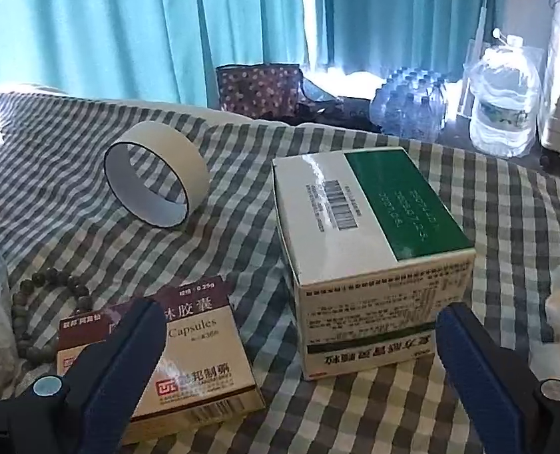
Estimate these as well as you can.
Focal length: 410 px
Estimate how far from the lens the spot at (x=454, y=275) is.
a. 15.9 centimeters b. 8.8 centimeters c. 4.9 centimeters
a
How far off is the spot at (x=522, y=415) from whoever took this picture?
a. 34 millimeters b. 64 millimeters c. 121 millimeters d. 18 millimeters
b
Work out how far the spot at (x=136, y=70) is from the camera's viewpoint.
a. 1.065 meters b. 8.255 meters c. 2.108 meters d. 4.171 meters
a
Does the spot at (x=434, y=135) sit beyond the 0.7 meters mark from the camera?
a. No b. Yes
b
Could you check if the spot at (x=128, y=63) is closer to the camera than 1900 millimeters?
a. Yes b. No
a
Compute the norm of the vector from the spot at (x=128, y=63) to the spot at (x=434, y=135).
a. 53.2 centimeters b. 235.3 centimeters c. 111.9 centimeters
c
